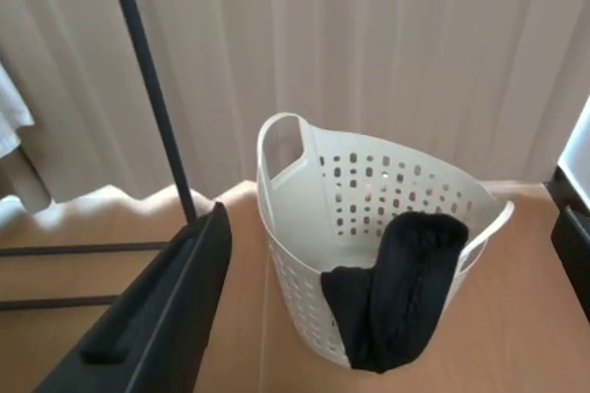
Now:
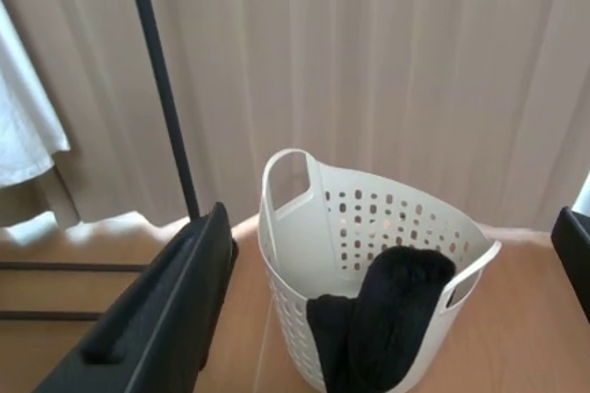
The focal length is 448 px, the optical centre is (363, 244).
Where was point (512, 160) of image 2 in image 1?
[502, 114]
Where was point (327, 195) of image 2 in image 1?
[321, 160]
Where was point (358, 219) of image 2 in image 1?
[353, 183]
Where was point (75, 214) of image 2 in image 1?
[45, 194]
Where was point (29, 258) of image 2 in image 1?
out of view
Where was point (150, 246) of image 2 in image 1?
[131, 221]
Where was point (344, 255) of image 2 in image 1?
[340, 221]
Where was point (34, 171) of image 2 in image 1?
[0, 150]
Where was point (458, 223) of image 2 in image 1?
[459, 182]
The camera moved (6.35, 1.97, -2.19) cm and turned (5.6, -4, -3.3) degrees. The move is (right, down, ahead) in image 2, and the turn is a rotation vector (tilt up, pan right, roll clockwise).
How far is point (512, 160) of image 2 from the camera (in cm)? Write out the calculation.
In image 1: (502, 114)
Lens distortion: small
Corrected for the turn = (502, 114) rotated by (-5.6, 4, 3.3) degrees = (540, 167)
Parallax in x = 540 - 512 = 28 px
Pixels from centre = 540 - 363 = 177 px
Depth = (focal length · move right - pixels from centre · move ahead) / parallax = (448 · 6.35 - 177 · (-2.19)) / 28 = (2844.8 - (-387.63)) / 28 = 3232.43 / 28 = 115.4 cm
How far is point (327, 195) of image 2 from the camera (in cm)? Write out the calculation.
In image 1: (321, 160)
Lens distortion: small
Corrected for the turn = (321, 160) rotated by (-5.6, 4, 3.3) degrees = (356, 204)
Parallax in x = 356 - 327 = 29 px
Pixels from centre = 356 - 363 = -7 px
Depth = (focal length · move right - pixels from centre · move ahead) / parallax = (448 · 6.35 - (-7) · (-2.19)) / 29 = (2844.8 - 15.33) / 29 = 2829.47 / 29 = 97.6 cm
